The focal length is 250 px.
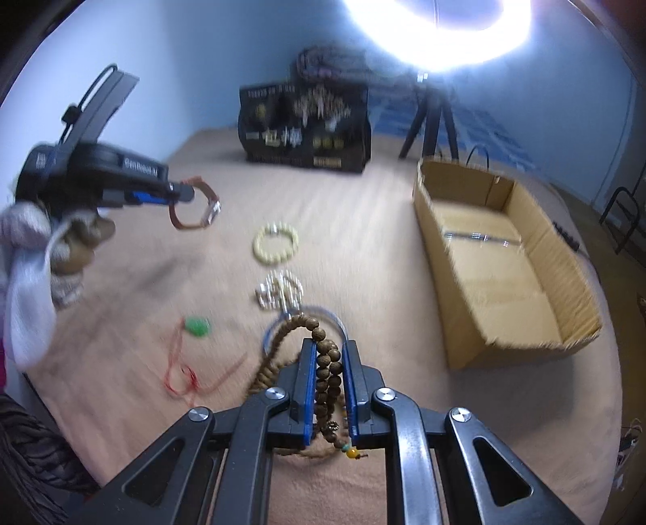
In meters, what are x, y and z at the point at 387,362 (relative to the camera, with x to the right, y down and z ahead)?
(0.051, 0.067, 0.191)

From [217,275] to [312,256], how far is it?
0.348 feet

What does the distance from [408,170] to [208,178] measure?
362mm

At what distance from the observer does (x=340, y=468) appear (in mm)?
142

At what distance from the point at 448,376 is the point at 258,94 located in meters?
0.487

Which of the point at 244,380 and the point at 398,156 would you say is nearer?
the point at 244,380

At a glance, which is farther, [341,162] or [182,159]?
[182,159]

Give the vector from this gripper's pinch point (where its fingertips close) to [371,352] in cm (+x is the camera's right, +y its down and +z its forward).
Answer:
(3.7, 2.2, 6.8)

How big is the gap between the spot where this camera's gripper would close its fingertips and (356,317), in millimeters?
92

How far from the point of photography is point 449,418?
0.061 m

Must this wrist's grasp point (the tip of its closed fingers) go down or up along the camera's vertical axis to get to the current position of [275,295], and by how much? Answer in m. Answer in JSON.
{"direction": "up", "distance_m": 0.023}

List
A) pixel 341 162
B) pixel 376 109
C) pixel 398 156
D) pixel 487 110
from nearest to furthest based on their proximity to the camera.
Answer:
1. pixel 341 162
2. pixel 398 156
3. pixel 376 109
4. pixel 487 110

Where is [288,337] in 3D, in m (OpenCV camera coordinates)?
(-0.031, 0.048, 0.208)

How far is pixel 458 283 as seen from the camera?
6.27 inches

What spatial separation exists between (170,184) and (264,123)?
0.269 metres

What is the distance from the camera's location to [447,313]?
19.0 cm

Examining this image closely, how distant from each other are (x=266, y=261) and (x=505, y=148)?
2.759 feet

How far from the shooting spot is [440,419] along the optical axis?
0.217ft

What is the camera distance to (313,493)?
0.429 ft

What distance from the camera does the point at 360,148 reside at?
33.9 centimetres

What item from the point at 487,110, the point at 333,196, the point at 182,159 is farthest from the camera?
the point at 487,110

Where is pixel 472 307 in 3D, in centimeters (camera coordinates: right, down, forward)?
(9.6, 1.7, 14.1)

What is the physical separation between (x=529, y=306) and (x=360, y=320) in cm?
19.3

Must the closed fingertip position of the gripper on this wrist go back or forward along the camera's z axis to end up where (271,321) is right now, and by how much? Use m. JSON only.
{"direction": "forward", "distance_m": 0.089}

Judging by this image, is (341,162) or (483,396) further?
(341,162)

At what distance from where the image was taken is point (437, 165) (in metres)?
0.284

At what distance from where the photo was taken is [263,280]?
0.248 m
